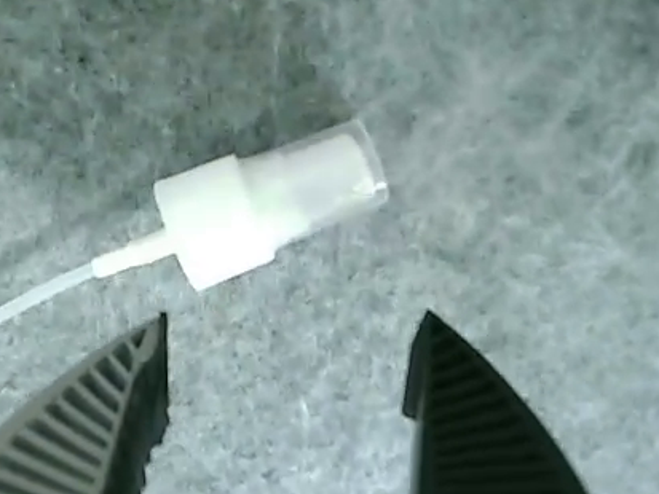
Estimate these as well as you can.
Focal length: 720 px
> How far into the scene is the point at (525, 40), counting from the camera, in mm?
approx. 150 mm
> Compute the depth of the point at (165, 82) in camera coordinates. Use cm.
approx. 14.0 cm
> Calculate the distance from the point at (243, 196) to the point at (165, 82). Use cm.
approx. 2.8 cm
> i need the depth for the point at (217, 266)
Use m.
approx. 0.146 m
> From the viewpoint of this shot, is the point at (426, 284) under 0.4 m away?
yes
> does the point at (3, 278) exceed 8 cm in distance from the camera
yes
